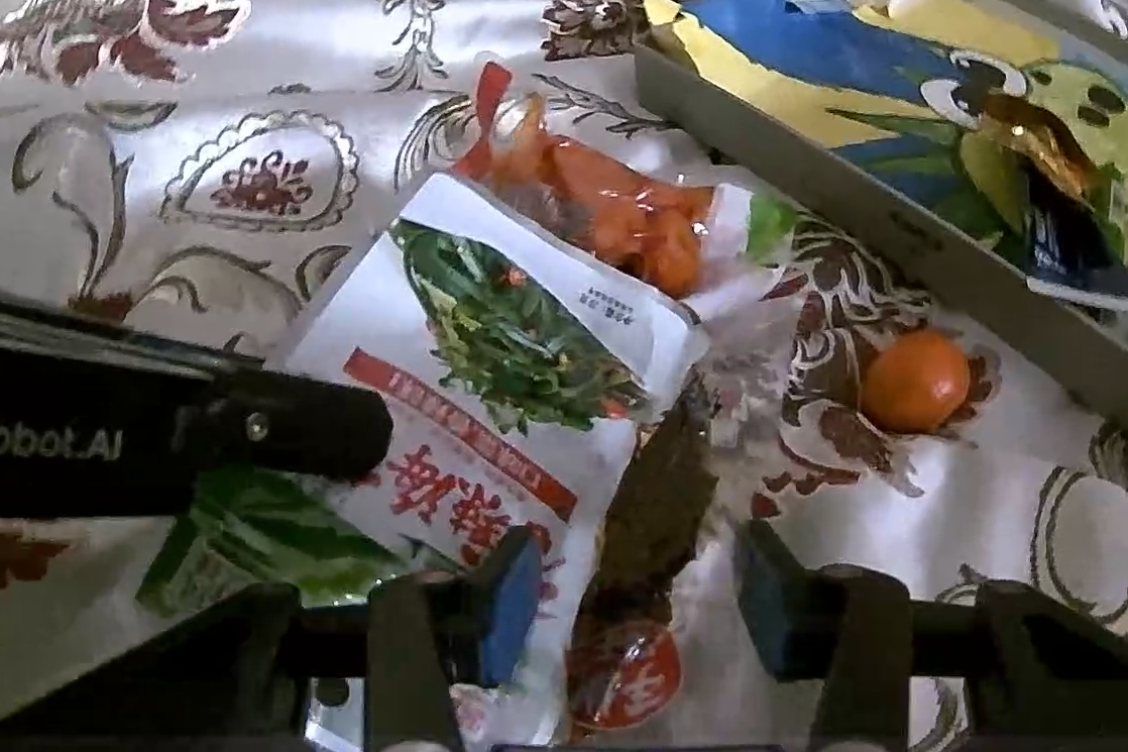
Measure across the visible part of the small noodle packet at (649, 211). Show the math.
Real size: about 12.2 cm
Endpoints: (479, 128), (763, 268)
Size in pixels = sqrt((763 - 479)^2 + (268 - 128)^2) = 317 px
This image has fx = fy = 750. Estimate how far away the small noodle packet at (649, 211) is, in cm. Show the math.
Distance from the camera = focal length * real size / size in pixels = 750 * 12.2 / 317 = 28.9 cm
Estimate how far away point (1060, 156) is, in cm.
25.7
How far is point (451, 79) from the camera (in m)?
0.352
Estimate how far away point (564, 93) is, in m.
0.338
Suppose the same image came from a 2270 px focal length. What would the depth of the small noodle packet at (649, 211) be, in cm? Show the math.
Distance from the camera = focal length * real size / size in pixels = 2270 * 12.2 / 317 = 87.4 cm
